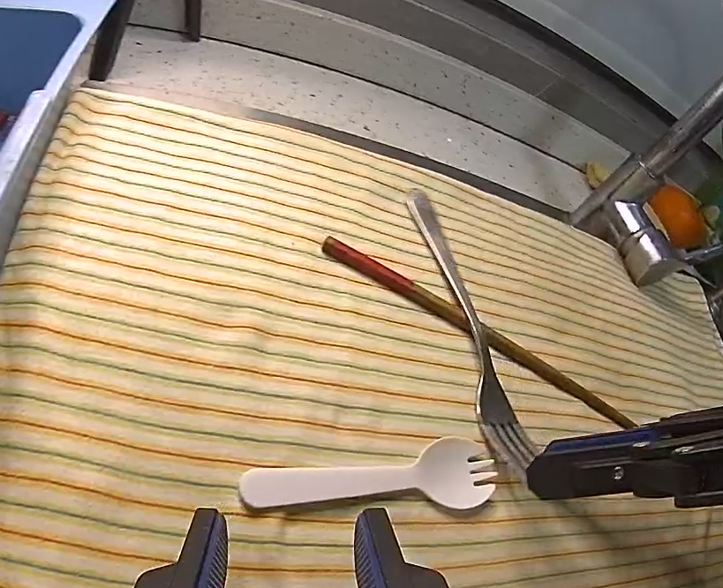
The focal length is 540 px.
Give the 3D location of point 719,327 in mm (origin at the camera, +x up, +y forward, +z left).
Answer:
(-20, 544, -428)

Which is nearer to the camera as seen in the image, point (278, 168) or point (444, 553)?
point (444, 553)

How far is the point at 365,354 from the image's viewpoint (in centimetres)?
23.3

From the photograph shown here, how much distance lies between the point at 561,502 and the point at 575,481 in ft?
0.17

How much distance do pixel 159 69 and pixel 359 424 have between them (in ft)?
0.97

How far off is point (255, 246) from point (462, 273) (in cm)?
11.5

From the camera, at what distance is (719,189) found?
56.8cm

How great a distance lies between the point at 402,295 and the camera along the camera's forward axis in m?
0.27

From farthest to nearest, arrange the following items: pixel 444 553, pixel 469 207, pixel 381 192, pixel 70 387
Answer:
1. pixel 469 207
2. pixel 381 192
3. pixel 444 553
4. pixel 70 387

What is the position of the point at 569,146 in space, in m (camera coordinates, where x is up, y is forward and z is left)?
(0.162, 0.535, -0.222)

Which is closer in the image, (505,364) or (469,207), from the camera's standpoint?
(505,364)

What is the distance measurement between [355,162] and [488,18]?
0.28 m

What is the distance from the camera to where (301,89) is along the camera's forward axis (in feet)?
1.33

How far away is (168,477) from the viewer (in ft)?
0.54

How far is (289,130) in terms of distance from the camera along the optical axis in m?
0.29

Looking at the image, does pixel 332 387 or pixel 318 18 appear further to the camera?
pixel 318 18

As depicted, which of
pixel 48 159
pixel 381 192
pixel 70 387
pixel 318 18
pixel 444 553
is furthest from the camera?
pixel 318 18

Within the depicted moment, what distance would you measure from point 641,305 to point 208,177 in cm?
31.2

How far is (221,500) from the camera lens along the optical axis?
16.9cm

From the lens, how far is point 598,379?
0.30 metres

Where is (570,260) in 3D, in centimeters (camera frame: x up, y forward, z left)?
(2.7, 35.9, -14.5)

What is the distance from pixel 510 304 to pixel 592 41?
385 mm

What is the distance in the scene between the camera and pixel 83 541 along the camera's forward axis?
138 mm
